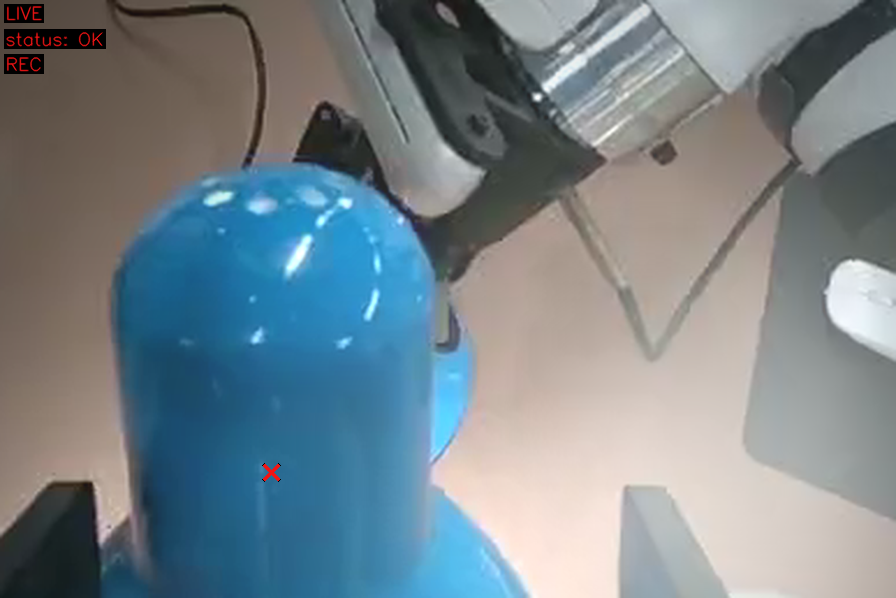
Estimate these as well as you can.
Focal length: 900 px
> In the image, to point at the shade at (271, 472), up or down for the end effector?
up
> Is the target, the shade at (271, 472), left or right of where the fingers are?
left
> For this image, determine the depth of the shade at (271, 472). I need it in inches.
4.9 inches
